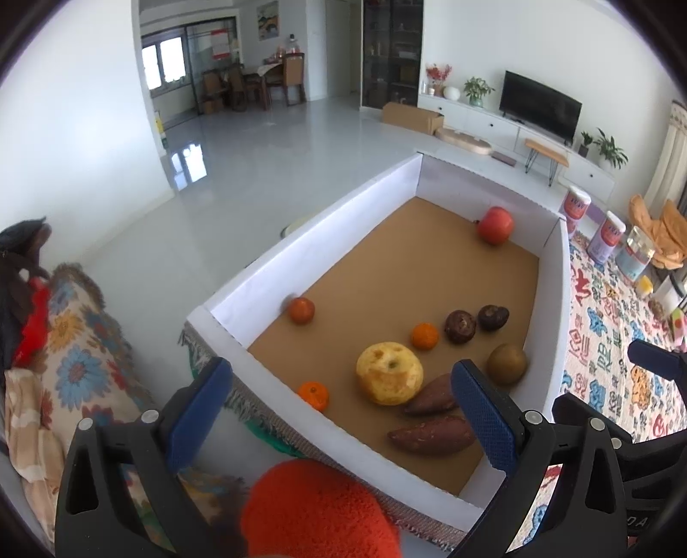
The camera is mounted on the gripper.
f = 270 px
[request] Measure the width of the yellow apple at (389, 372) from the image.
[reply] 0.064 m.
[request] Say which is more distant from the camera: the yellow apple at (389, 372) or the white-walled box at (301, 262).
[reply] The white-walled box.
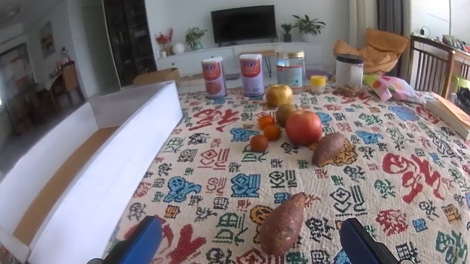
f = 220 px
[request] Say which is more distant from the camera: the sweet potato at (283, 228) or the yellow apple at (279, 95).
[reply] The yellow apple.
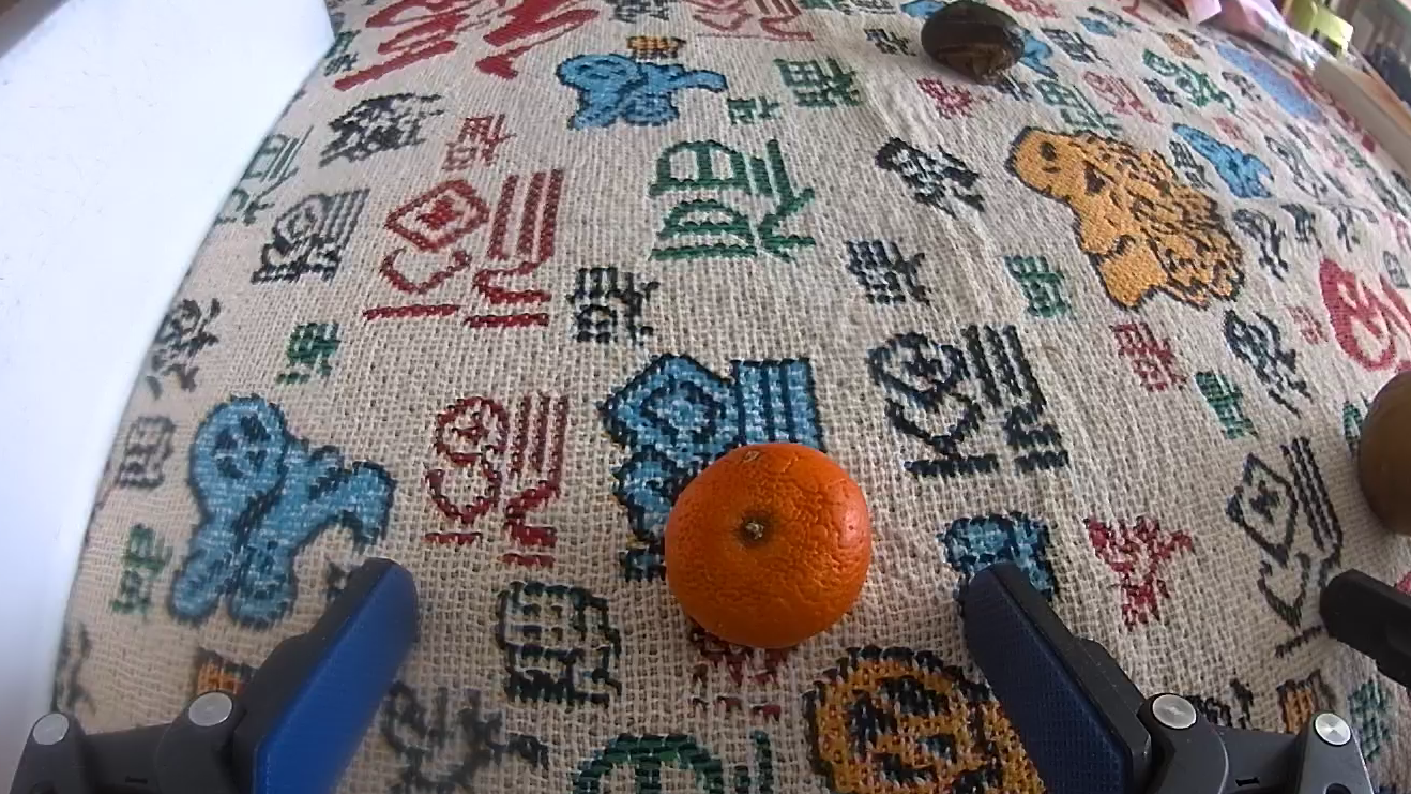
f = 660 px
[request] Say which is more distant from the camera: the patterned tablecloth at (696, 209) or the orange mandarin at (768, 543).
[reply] The patterned tablecloth.
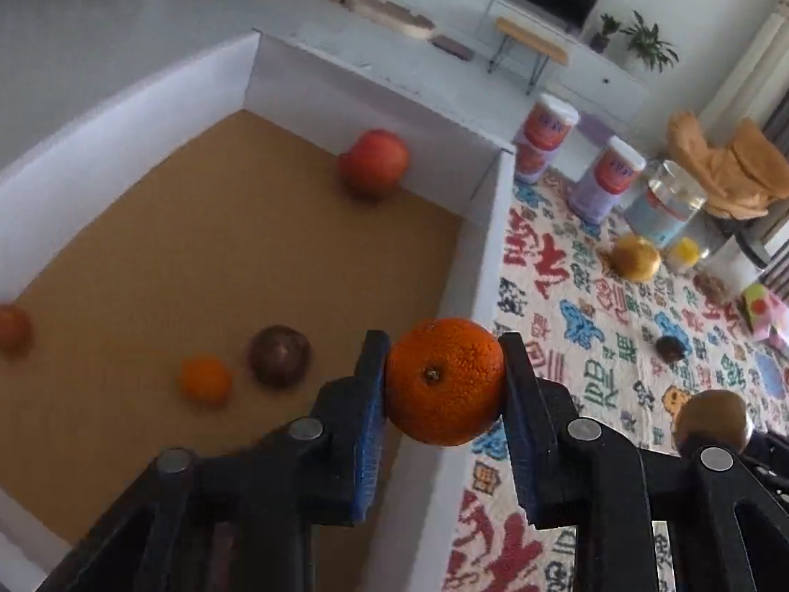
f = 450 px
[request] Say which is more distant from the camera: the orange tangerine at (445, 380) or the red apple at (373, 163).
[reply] The red apple.
